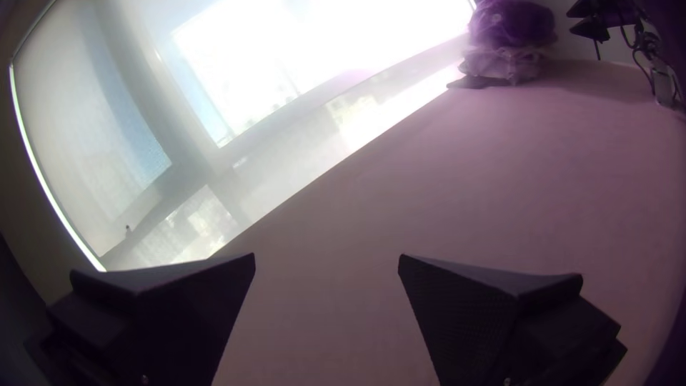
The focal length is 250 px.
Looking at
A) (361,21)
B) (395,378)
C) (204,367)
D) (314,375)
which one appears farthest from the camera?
(361,21)

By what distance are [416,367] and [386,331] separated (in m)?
0.041

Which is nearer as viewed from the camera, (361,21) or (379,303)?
(379,303)

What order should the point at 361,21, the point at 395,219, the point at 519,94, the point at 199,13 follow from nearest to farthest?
the point at 395,219 < the point at 519,94 < the point at 199,13 < the point at 361,21

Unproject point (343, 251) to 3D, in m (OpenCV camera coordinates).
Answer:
(0.020, 0.060, 0.270)

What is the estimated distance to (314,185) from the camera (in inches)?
18.09

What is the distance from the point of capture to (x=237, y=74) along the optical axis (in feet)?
1.841

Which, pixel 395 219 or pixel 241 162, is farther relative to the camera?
pixel 241 162

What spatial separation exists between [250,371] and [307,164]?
564 millimetres

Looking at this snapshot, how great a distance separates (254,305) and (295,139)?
487 millimetres

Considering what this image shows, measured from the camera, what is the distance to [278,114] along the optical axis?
62.6 cm

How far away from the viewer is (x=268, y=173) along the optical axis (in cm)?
65.7

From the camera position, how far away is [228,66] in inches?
21.48

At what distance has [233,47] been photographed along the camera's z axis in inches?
21.07

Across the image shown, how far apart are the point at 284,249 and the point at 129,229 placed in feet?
1.798

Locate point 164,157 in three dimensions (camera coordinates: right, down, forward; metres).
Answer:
(-0.423, -0.105, 0.543)

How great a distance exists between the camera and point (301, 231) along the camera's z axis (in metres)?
0.351

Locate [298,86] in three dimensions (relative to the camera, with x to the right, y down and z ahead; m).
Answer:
(-0.075, -0.303, 0.623)

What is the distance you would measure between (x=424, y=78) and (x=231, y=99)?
0.642m

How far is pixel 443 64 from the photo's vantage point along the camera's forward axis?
2.505ft

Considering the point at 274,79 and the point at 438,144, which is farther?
the point at 274,79

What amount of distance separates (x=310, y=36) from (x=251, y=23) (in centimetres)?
17.1

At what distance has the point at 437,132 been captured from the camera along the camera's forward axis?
0.383m
